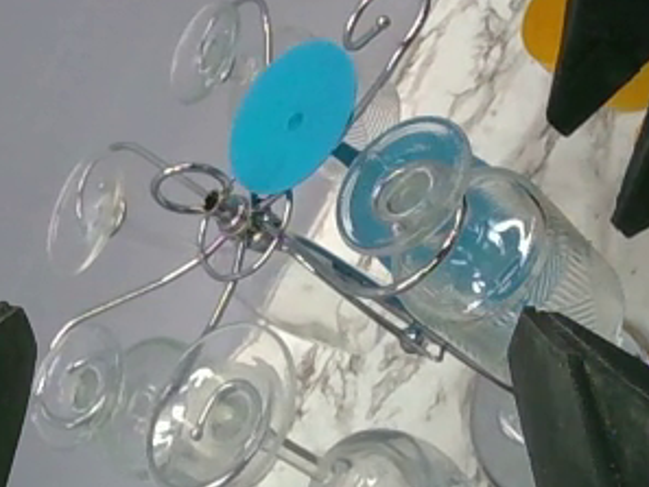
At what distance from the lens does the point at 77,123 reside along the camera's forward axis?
69.3 cm

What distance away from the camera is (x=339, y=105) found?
1.195 feet

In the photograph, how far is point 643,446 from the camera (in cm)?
9.9

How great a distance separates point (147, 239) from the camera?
0.76 metres

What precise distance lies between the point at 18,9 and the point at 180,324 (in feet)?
1.04

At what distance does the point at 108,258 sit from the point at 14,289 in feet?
0.28

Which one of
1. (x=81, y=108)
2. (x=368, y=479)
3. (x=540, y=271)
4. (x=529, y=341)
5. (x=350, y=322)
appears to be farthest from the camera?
(x=350, y=322)

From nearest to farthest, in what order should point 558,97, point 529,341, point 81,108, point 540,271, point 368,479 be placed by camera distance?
point 529,341 → point 540,271 → point 368,479 → point 558,97 → point 81,108

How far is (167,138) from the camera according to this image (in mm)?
748

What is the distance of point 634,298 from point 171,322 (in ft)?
1.35

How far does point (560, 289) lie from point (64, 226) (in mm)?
268

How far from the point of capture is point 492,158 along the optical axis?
2.421ft

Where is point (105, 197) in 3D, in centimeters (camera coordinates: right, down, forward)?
(-11.3, -2.4, 44.1)

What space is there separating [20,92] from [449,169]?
46.3 cm

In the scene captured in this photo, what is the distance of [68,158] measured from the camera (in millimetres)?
695

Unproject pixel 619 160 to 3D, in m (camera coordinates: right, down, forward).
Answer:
(0.224, -0.063, 0.652)

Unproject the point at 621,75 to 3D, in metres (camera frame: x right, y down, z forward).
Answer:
(0.146, -0.083, 0.422)

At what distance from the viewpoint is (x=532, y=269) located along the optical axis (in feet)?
1.00

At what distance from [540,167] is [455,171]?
1.394ft

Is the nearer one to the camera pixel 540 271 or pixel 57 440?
pixel 540 271

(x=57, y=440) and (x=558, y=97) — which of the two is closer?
(x=57, y=440)

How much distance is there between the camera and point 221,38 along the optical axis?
43.2 cm

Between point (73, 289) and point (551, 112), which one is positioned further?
point (73, 289)
